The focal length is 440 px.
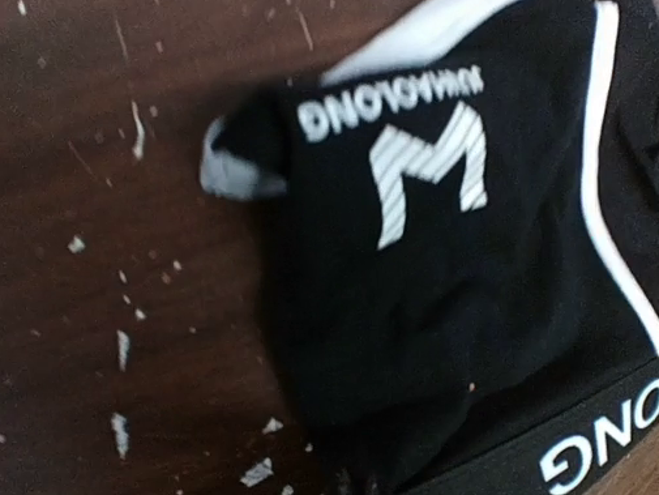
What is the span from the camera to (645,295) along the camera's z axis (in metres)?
0.147

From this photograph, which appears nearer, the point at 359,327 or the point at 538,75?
the point at 359,327

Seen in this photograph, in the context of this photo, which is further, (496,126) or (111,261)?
(496,126)

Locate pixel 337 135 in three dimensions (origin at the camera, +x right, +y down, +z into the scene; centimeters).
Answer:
(0.2, -2.7, 10.4)

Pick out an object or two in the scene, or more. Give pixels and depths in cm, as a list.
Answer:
- black briefs (471, 284): 12.1 cm

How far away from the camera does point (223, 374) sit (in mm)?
107

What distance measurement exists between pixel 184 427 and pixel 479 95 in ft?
0.409

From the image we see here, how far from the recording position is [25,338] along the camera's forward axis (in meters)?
0.094

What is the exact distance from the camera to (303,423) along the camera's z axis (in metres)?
0.110

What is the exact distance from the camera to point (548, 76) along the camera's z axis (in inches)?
5.46

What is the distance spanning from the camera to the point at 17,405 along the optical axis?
0.091 meters

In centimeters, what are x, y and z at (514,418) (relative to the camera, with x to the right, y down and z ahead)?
(5.8, 5.4, 12.2)

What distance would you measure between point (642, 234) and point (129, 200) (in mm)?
191

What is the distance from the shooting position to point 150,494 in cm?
9.7

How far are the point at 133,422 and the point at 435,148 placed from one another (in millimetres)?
107

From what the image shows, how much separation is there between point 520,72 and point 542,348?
0.094m

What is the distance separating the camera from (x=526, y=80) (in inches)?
5.31
